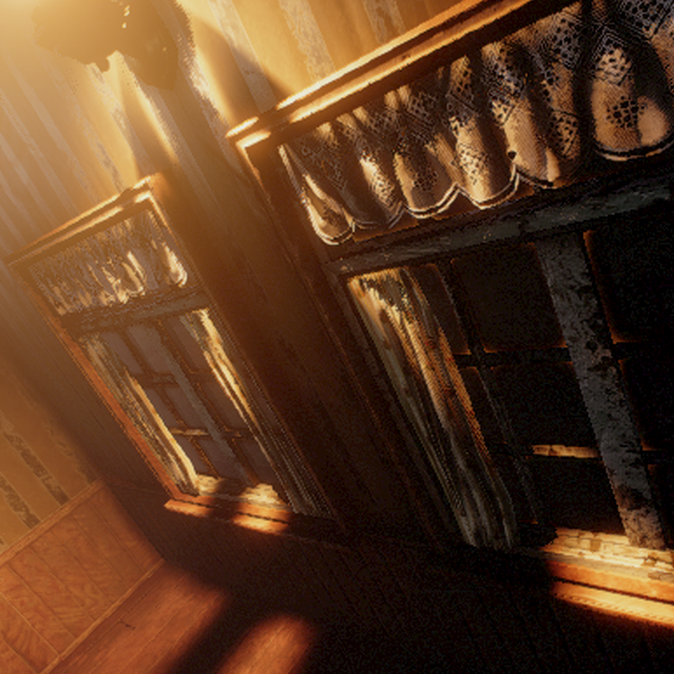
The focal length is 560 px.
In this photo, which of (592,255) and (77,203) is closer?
(592,255)

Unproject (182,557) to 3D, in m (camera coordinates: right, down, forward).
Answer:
(-1.12, 1.65, 4.26)

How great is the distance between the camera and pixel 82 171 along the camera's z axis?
232 centimetres

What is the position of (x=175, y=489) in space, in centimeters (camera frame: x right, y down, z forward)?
(-94, 92, 346)

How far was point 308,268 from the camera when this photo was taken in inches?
66.3

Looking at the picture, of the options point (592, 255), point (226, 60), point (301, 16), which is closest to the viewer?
point (592, 255)

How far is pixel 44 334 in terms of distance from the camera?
3545 millimetres

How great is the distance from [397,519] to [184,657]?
6.86ft

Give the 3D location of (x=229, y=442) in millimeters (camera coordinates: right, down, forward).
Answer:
(-519, 536, 2869)

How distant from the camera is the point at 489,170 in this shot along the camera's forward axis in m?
1.18

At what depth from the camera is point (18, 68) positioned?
222 centimetres

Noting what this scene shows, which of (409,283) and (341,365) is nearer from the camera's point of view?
(409,283)

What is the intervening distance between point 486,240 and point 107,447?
347cm

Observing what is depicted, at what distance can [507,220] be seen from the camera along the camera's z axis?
123cm

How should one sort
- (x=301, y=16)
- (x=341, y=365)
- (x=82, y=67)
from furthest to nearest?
1. (x=82, y=67)
2. (x=341, y=365)
3. (x=301, y=16)

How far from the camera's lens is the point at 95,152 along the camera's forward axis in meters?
2.20

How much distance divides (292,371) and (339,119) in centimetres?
104

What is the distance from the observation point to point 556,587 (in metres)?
1.69

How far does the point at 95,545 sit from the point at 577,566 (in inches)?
145

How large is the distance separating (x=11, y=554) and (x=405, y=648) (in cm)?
273

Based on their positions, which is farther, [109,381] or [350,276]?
[109,381]

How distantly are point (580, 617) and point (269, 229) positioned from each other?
1.67 meters

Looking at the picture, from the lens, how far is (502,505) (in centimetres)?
175
